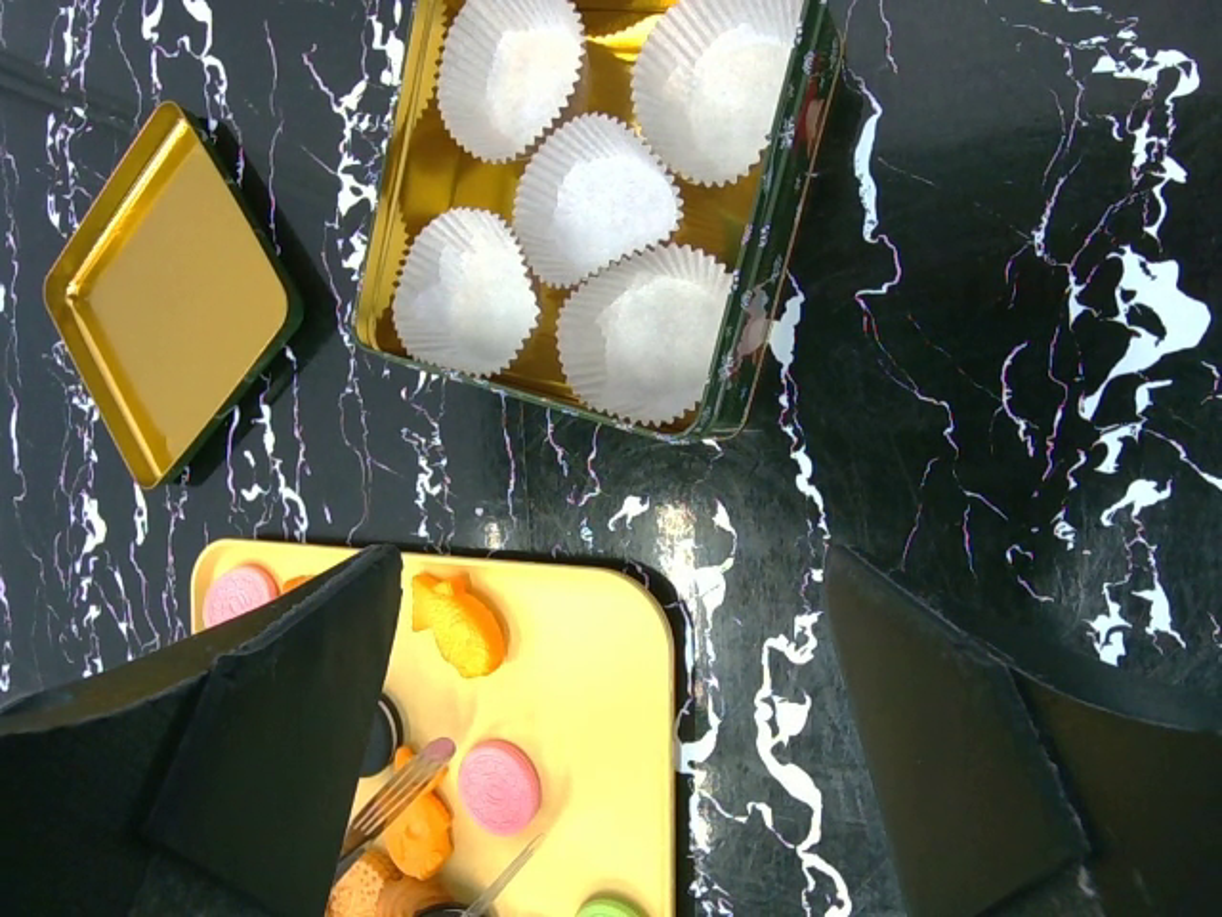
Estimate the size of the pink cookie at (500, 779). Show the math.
Physical span ≈ 4.7 cm
Edge pixels: (500, 740), (500, 835)
Span in pixels = 835 - 740 = 95 px
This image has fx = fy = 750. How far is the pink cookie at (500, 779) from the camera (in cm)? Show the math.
Distance from the camera = focal length · physical span / span in pixels = 750 · 4.7 / 95 = 37.1 cm
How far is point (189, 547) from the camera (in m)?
0.465
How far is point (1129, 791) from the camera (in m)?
0.061
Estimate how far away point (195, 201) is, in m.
0.449
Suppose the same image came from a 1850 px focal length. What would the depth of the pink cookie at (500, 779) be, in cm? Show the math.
Distance from the camera = focal length · physical span / span in pixels = 1850 · 4.7 / 95 = 91.5 cm
